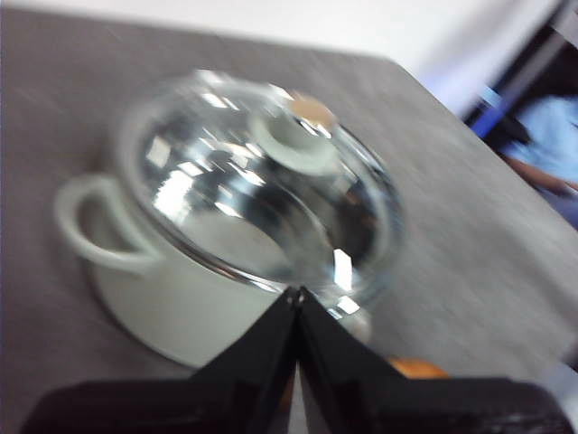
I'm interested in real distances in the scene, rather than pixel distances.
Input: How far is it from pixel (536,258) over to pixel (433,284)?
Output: 0.278 metres
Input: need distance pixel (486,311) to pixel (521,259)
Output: 0.179 metres
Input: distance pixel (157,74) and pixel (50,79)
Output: 0.139 metres
